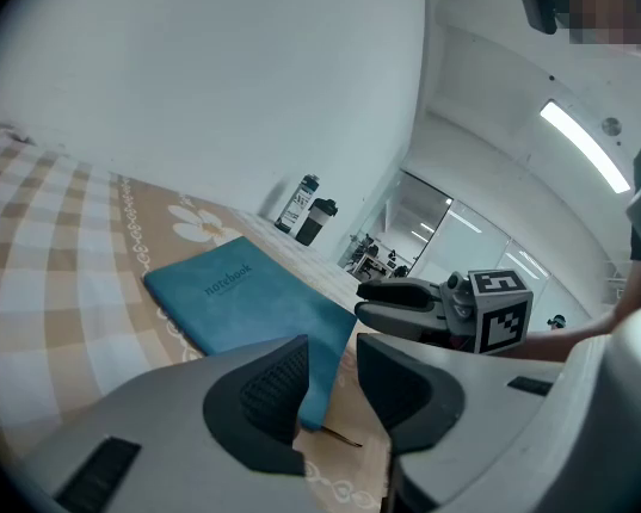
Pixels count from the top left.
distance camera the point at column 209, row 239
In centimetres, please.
I'd estimate 30.6 cm.
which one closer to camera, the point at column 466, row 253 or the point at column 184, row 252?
Looks like the point at column 184, row 252.
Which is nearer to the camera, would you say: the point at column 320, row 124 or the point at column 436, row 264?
The point at column 320, row 124, I think.
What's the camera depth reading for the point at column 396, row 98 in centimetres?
Roughly 94.5 cm.
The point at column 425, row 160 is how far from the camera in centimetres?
Somewhere near 226.4 cm.
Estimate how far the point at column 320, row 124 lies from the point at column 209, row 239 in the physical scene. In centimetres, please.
I get 63.5 cm.
